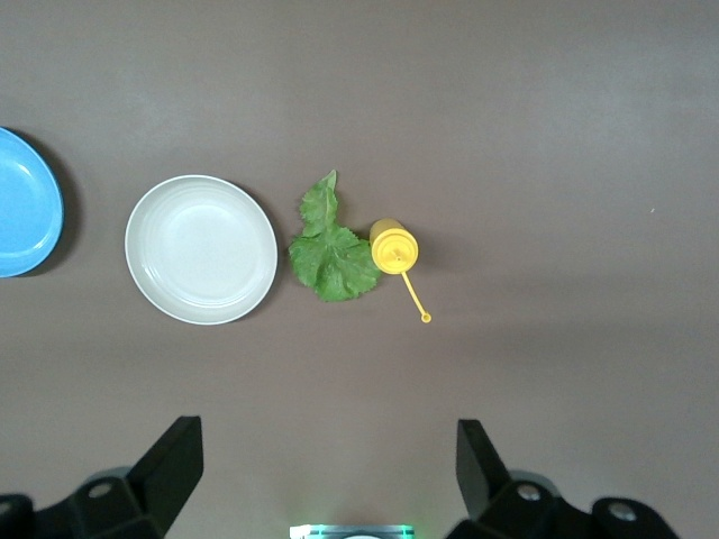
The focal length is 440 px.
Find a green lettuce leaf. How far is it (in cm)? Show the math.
Location: (333, 263)
Edges: (303, 197), (351, 298)
Apparent size = sqrt((351 - 303)^2 + (298 - 197)^2) = 112 px
Real size ≈ 14.8 cm
Depth = focal length * real size / apparent size = 440 * 14.8 / 112 = 58.1 cm
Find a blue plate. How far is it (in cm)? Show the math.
Location: (30, 199)
Edges: (31, 148), (31, 268)
Apparent size = 268 - 148 = 120 px
Real size ≈ 15.6 cm
Depth = focal length * real size / apparent size = 440 * 15.6 / 120 = 57.2 cm
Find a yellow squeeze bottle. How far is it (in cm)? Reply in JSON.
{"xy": [396, 252], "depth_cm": 44.0}
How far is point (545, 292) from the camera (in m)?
0.597
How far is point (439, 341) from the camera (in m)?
0.614
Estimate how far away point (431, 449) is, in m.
0.650
